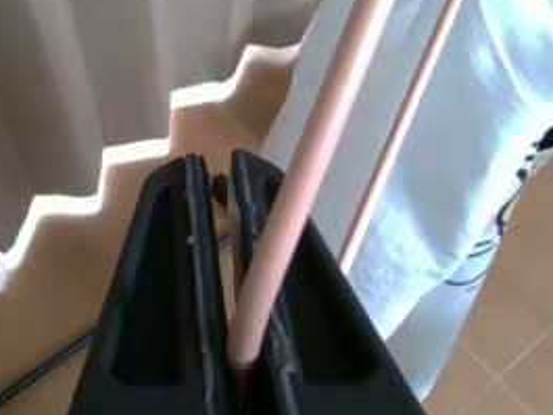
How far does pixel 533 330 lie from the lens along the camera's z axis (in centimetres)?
140.7

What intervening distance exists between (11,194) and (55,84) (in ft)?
0.85

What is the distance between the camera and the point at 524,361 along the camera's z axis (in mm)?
1370

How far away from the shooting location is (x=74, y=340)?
47.10 inches

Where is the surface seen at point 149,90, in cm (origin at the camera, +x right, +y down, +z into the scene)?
(-22.8, -20.9, 118.5)

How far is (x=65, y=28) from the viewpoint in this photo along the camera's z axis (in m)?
0.96

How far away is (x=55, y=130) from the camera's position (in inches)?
43.40

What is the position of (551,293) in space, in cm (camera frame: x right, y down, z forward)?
(53.8, 17.0, 145.2)

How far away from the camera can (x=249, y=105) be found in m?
1.41

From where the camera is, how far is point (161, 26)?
42.68 inches

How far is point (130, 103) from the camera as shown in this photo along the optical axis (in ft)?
3.88

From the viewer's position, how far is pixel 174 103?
1.28m

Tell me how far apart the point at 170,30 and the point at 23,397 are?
687 millimetres

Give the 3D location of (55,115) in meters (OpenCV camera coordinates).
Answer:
(-0.365, -0.153, 1.075)

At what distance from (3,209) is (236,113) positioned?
19.95 inches

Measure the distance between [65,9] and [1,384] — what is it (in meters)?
0.66
